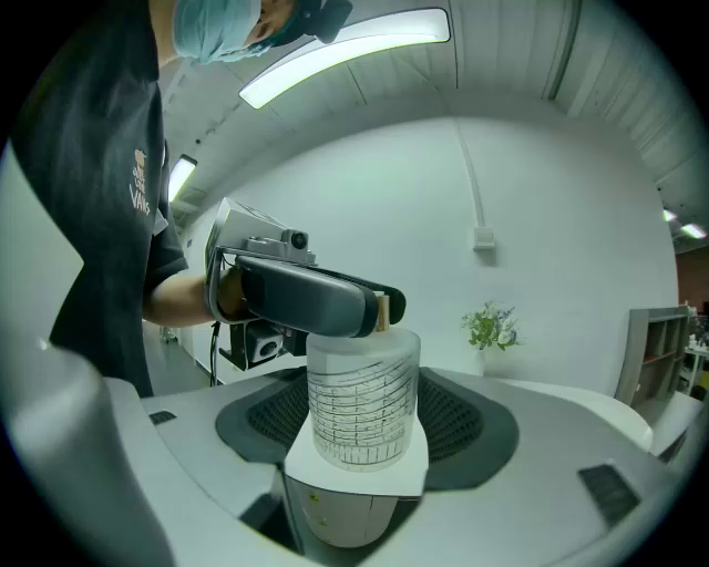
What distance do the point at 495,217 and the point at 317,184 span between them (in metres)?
1.128

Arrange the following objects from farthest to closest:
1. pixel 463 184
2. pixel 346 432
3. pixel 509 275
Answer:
pixel 463 184 → pixel 509 275 → pixel 346 432

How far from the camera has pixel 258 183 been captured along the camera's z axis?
1457mm

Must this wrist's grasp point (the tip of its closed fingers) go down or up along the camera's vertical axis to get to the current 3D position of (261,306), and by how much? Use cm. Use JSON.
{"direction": "up", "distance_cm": 3.9}

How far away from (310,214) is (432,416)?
119.9 cm

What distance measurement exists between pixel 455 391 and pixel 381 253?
812mm

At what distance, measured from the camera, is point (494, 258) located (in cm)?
61.8

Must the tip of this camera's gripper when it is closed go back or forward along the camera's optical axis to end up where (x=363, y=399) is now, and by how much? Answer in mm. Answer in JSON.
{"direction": "back", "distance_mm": 26}

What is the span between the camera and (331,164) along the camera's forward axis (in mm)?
1067

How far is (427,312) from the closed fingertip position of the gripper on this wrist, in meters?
0.706

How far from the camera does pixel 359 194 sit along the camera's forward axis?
937 millimetres

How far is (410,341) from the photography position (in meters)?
0.094

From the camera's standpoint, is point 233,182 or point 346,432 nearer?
point 346,432

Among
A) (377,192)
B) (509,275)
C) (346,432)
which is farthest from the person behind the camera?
(377,192)

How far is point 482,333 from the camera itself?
49.9 cm

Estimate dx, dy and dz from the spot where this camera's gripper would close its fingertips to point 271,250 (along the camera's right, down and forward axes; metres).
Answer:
(-0.073, -0.085, 0.042)

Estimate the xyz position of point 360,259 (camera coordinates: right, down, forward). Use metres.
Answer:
(0.027, -0.130, 0.888)

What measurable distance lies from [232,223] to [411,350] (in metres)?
0.172

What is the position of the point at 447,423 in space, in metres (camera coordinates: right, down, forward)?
(0.047, 0.071, 0.064)

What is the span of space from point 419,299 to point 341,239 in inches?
21.30

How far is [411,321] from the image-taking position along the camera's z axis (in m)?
0.748

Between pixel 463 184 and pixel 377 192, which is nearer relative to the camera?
pixel 463 184

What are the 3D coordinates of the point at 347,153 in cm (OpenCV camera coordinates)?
(-5.9, -94.0, 102.3)

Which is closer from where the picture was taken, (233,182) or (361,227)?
(361,227)

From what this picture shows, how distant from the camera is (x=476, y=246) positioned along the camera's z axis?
24.55 inches

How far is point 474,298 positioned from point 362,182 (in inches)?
35.15

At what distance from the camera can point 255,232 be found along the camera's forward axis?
0.143m
